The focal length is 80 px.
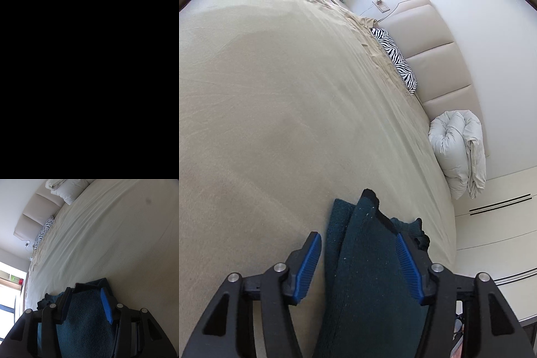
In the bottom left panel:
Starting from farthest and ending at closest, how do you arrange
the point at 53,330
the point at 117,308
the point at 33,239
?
the point at 33,239 > the point at 117,308 > the point at 53,330

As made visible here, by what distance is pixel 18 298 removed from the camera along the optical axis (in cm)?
175.3

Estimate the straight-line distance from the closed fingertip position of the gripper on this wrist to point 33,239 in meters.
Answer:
1.811

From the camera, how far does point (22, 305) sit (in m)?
1.124

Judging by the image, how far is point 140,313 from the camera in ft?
0.212

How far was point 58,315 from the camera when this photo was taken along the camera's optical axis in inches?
2.52

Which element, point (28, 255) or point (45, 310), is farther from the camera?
point (28, 255)

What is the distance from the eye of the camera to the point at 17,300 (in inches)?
66.41

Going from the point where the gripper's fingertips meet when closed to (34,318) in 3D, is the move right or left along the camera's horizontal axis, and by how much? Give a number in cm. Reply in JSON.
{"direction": "left", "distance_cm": 4.5}

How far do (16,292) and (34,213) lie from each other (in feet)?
7.270

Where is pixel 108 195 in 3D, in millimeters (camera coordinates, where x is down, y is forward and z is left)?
(-262, 218, -73)

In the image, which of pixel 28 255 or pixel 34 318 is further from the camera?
pixel 28 255

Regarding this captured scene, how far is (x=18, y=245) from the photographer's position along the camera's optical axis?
4.763 feet

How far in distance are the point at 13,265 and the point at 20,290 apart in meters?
0.838

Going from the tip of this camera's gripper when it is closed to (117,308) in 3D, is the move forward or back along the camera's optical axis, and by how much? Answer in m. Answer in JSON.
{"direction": "back", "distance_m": 0.058}

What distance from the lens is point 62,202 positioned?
107.1cm

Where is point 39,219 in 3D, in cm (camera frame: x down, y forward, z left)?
(-88.5, 115.9, 89.2)

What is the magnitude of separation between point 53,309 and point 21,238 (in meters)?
2.009

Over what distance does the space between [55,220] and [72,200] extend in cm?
38.7

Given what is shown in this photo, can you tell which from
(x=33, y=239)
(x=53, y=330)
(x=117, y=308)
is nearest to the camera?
(x=53, y=330)

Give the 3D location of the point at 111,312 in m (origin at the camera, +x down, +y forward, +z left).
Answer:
(0.040, 0.069, -0.021)

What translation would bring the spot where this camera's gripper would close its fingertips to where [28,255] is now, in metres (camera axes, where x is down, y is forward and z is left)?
(-0.366, 1.623, 1.553)

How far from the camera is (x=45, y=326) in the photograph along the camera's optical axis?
0.047m

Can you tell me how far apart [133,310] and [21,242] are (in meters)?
2.229

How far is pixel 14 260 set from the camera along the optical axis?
1.531m
